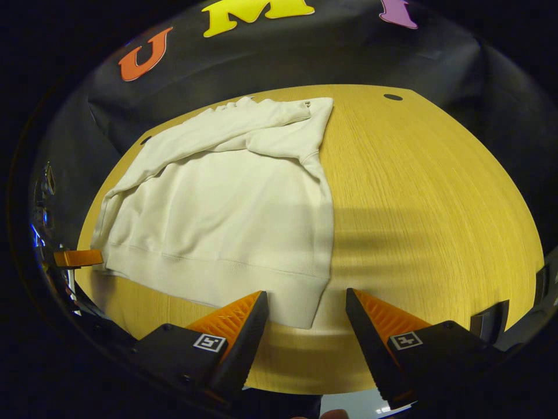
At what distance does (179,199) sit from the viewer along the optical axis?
0.843 feet

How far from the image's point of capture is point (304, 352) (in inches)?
4.56

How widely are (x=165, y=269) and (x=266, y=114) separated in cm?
35.7

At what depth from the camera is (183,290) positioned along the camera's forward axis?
17.4cm

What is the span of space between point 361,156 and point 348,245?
5.99 inches

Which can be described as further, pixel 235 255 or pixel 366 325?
pixel 235 255

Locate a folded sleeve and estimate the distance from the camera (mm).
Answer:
(321,233), 179 mm

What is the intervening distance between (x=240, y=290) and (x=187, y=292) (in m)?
0.07

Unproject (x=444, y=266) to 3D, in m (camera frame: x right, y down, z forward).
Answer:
(0.163, 0.066, 0.123)

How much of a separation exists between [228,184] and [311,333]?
0.750 feet

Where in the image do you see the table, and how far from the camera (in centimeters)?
(429, 220), 15.7 centimeters

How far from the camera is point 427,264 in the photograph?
132 millimetres

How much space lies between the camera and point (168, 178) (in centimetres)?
29.4

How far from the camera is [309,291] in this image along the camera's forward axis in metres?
0.15

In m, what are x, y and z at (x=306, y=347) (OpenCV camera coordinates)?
(0.018, 0.136, 0.119)

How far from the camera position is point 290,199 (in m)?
0.21

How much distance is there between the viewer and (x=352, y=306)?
0.12 m

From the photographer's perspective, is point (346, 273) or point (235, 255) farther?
point (235, 255)

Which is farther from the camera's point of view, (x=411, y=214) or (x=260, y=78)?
(x=260, y=78)
